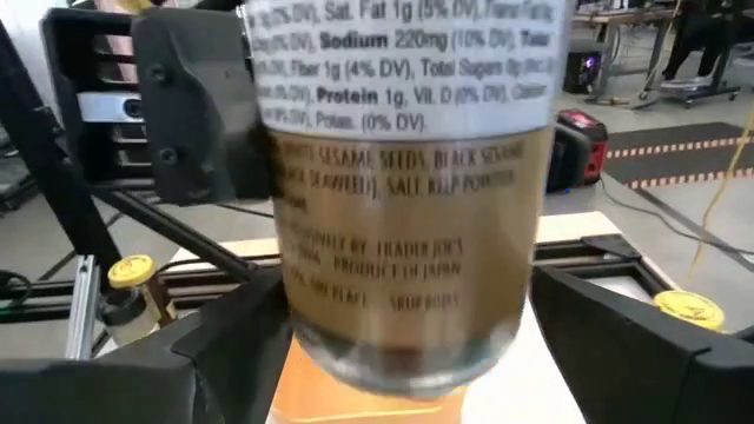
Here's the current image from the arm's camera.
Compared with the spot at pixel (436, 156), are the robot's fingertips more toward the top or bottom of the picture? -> bottom
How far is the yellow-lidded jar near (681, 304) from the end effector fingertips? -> 34.0 cm
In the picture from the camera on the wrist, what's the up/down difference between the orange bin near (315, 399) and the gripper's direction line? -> down by 27.0 cm
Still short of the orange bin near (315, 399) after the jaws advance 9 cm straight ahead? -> yep
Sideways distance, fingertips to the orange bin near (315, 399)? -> left by 8.2 cm
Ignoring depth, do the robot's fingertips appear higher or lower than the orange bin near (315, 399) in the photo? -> higher
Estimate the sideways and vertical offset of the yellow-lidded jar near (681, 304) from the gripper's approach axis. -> right by 25.0 cm, down by 13.4 cm
